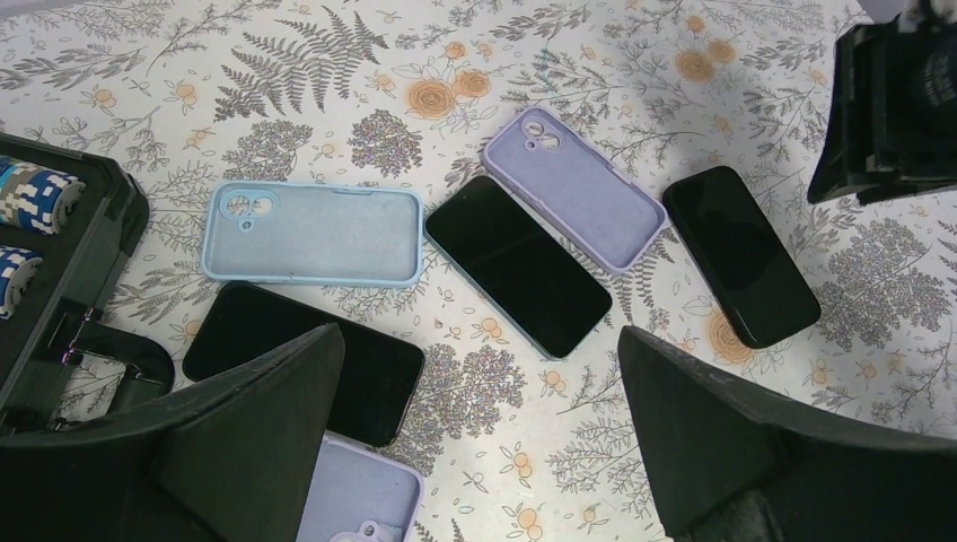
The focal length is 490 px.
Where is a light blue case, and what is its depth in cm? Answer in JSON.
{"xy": [310, 234], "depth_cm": 35.5}
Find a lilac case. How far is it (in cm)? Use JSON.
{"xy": [540, 158], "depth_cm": 40.6}
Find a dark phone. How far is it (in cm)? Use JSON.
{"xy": [483, 230], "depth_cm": 37.1}
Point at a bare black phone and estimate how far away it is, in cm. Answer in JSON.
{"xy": [257, 318], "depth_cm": 32.5}
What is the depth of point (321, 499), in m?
0.301
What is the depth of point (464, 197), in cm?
37.7
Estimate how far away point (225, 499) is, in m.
0.086
